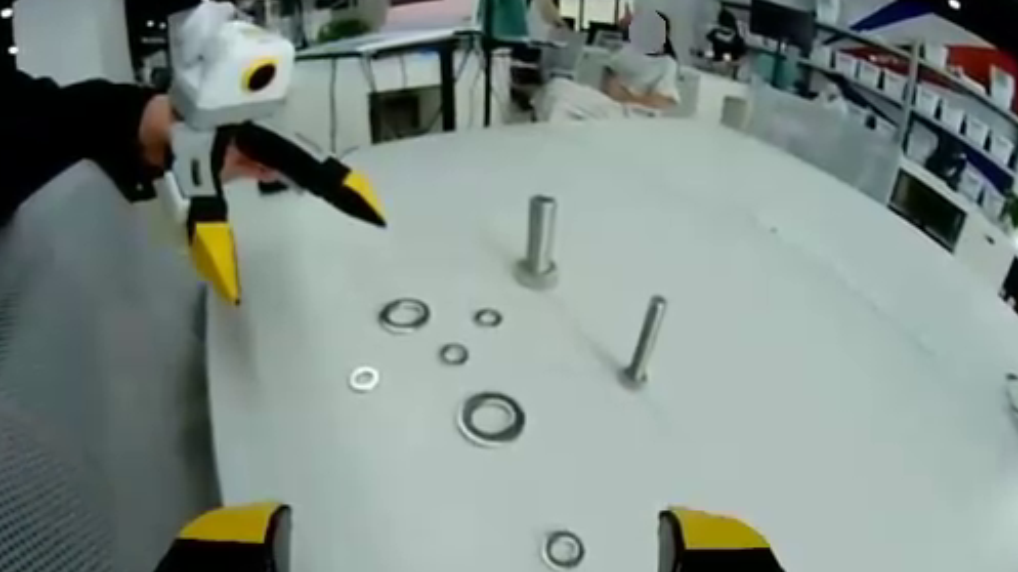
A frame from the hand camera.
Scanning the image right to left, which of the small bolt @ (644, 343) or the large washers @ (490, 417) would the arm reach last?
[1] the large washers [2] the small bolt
[1]
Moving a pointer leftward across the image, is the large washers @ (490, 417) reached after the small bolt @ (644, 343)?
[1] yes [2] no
[1]
